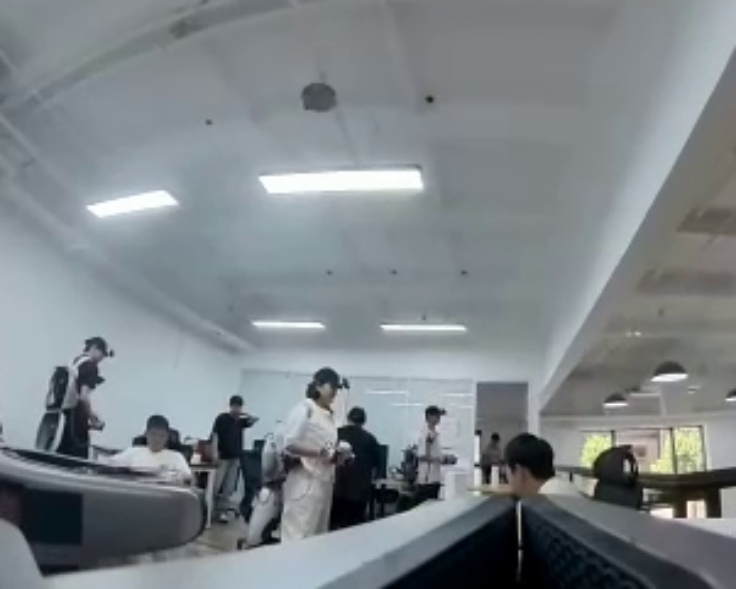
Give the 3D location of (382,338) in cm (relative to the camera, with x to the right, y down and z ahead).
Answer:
(23.6, 75.9, 657.3)

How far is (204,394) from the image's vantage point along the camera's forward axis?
6.46 m

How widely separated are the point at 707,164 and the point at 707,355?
6.62m

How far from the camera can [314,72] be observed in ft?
9.30

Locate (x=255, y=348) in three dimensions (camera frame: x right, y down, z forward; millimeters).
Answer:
(-2115, 968, 7261)

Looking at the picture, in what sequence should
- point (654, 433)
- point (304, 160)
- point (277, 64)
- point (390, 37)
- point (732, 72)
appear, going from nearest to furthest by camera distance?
1. point (732, 72)
2. point (390, 37)
3. point (277, 64)
4. point (304, 160)
5. point (654, 433)

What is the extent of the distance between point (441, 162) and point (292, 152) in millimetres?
1470

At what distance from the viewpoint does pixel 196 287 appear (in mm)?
6424

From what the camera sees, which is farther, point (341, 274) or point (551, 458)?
point (341, 274)

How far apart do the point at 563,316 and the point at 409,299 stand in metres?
3.18

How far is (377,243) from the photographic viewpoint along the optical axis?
502.4 centimetres

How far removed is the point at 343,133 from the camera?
129.60 inches

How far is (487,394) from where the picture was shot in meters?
5.70

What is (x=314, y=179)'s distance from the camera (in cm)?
270.2

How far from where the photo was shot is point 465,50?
233.1 centimetres

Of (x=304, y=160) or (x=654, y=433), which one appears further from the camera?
(x=654, y=433)

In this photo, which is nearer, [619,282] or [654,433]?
[619,282]

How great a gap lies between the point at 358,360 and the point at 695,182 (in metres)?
5.92

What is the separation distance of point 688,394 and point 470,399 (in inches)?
160.28

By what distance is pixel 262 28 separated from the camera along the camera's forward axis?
2.54 m

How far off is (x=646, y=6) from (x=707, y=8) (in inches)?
28.01

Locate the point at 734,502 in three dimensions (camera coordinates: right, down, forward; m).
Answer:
(6.834, 4.296, 4.191)

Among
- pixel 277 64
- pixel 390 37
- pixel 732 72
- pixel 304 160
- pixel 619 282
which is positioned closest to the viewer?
pixel 732 72
